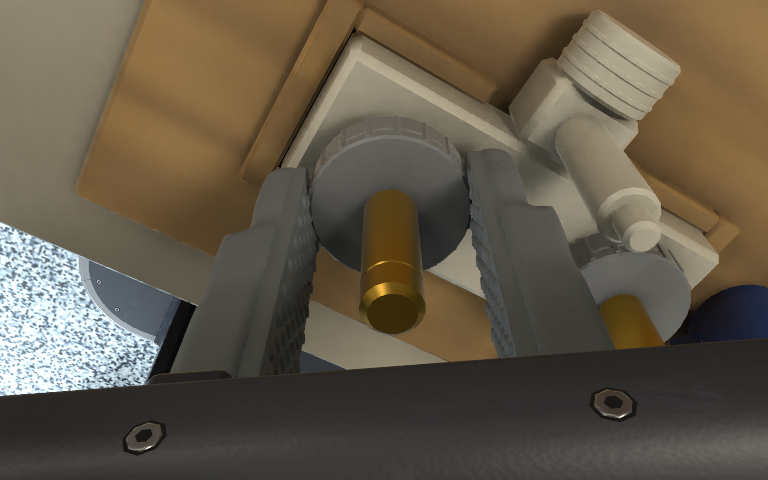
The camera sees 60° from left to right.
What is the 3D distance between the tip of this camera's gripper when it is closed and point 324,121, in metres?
0.025

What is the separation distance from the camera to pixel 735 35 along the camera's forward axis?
17.6 cm

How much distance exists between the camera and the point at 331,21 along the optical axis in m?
0.166

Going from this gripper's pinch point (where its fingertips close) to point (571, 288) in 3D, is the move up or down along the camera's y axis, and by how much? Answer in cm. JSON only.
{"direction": "down", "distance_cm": 1.9}

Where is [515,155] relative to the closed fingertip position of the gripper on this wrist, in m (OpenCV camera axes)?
(0.032, -0.010, 0.006)

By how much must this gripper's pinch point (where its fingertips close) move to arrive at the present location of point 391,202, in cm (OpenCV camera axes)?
(0.0, 0.3, -1.8)

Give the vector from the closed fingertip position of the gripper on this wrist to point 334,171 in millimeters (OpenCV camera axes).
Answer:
(-13, -4, -15)

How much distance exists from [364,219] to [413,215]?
0.036 ft

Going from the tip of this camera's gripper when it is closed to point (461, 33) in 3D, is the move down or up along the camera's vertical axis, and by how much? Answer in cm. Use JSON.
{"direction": "up", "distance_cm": 4.3}

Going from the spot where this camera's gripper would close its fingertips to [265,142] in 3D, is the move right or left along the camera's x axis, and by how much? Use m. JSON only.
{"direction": "left", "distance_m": 0.034}

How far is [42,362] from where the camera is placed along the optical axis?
139.8 centimetres

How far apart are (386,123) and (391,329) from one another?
0.166 ft

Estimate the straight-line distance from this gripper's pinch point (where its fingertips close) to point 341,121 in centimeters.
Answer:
2.2

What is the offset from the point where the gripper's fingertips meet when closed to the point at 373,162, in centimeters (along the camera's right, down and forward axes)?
(-0.4, -0.6, -1.6)

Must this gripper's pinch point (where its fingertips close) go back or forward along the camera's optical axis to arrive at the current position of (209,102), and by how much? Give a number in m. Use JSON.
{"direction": "forward", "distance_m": 0.022}

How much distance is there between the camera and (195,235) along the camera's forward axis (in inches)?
8.21

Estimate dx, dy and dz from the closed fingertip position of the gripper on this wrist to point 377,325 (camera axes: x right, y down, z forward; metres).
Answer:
(-0.003, 0.027, -0.040)

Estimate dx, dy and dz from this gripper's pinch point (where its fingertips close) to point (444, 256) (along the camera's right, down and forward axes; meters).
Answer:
(0.013, 0.015, -0.003)

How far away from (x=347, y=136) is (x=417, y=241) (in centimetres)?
3.1

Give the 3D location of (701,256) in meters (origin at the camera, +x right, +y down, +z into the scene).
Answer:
(0.089, 0.005, 0.186)
